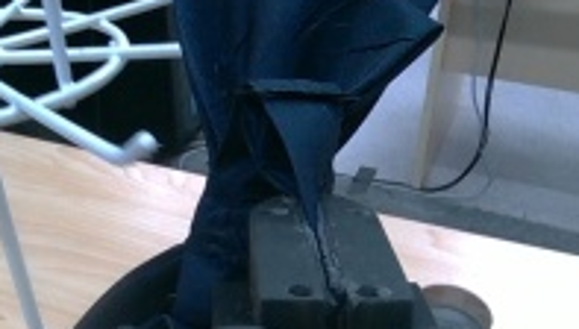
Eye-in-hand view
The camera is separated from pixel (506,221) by 1.54 meters.
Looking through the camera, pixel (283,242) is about 0.09 meters away.
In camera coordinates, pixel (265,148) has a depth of 0.11 meters.
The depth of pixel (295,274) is 0.08 meters.
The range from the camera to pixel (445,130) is 1.70 meters.
